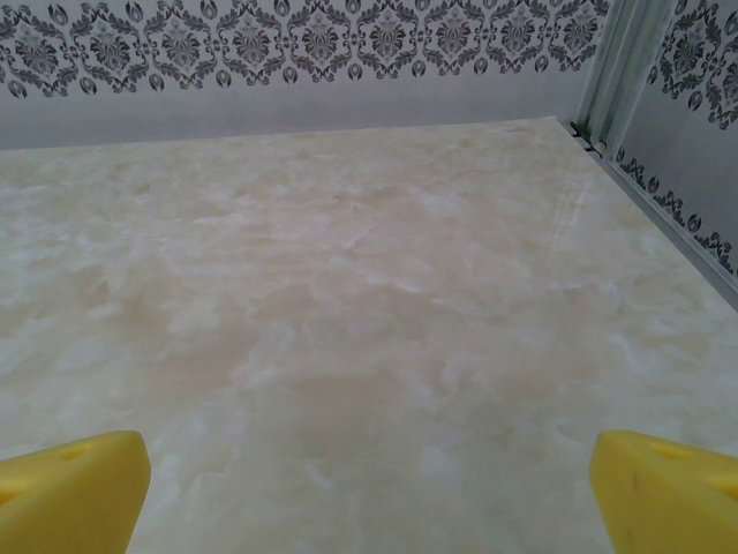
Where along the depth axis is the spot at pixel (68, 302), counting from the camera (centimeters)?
roughly 25.7 centimetres

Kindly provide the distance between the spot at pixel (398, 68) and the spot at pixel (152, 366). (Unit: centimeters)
roughly 30.7 centimetres

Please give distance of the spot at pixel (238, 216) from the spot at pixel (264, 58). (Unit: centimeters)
roughly 14.9 centimetres

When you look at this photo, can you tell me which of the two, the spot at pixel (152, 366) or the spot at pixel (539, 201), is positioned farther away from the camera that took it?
the spot at pixel (539, 201)

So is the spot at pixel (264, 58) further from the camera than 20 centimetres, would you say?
yes

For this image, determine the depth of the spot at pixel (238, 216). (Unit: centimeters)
roughly 32.0 centimetres

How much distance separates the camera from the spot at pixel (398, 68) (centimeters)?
roughly 38.7 centimetres

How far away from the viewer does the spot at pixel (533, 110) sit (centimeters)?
roughly 43.3 centimetres

